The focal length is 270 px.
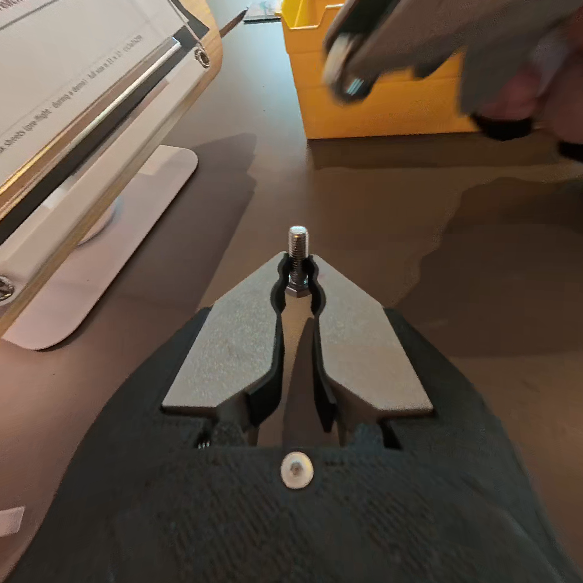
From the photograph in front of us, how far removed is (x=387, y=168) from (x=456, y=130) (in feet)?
0.254

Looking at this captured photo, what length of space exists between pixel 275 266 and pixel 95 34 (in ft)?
0.589

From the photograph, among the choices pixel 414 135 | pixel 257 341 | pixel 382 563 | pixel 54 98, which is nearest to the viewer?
pixel 382 563

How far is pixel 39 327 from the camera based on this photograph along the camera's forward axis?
0.696 ft

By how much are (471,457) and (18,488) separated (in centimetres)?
23.8

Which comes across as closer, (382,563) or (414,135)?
(382,563)

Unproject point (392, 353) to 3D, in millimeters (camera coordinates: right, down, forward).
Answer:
(29, 18, 78)

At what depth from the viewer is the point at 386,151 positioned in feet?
0.820

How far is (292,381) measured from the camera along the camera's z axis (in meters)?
0.170

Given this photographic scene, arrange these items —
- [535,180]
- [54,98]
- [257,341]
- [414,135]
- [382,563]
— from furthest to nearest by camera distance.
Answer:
[414,135] > [535,180] > [54,98] > [257,341] > [382,563]

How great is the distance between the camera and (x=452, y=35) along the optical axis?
0.235 feet

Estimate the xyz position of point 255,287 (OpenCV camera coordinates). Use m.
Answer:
(-0.014, -0.002, 0.106)

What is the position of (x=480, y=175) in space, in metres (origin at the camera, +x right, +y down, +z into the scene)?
(0.159, -0.098, 0.220)

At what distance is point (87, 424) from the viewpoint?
0.582ft

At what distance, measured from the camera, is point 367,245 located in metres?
0.206

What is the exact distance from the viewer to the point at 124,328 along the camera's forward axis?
0.674ft

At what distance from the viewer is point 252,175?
261 mm

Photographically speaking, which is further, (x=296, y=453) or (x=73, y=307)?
(x=73, y=307)

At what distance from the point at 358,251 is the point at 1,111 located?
209 mm

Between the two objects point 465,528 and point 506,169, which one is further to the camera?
point 506,169

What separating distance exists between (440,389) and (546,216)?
0.214 meters

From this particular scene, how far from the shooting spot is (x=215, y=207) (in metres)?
0.249

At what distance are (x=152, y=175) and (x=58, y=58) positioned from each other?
134 mm
